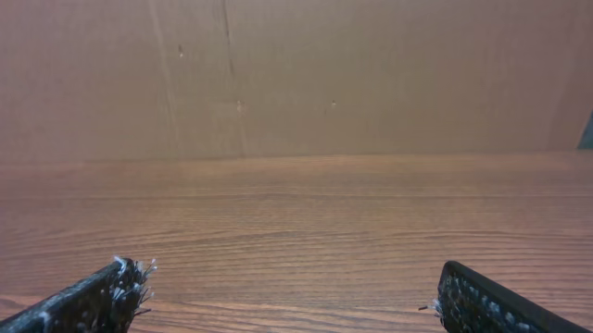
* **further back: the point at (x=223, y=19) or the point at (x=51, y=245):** The point at (x=223, y=19)
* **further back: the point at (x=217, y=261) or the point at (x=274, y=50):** The point at (x=274, y=50)
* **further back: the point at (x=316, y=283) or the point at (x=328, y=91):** The point at (x=328, y=91)
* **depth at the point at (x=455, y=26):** 0.51m
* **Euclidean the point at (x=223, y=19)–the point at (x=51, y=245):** 0.45m
